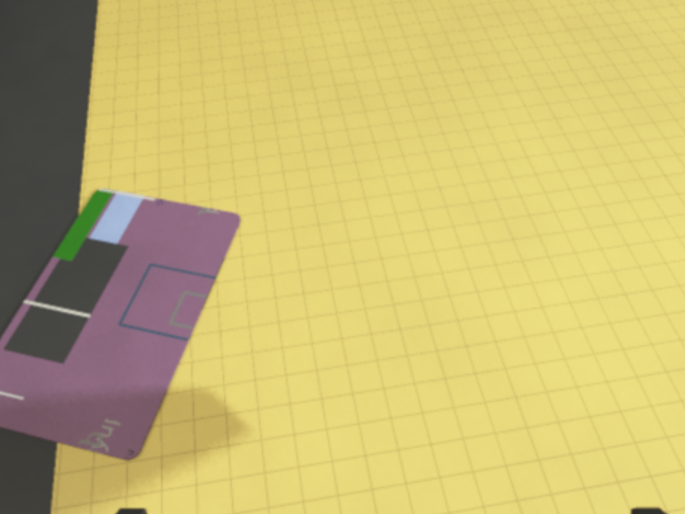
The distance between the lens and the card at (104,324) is 18.8 cm.
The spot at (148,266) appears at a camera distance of 20.1 cm.
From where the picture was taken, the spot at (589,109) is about 24.5 cm away.
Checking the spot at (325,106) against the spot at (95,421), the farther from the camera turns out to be the spot at (325,106).
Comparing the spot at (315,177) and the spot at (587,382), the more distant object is the spot at (315,177).
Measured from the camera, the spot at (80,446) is 16.7 cm away.
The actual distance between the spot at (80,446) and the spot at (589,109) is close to 21.0 cm.
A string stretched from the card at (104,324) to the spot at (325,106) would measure 11.7 cm.
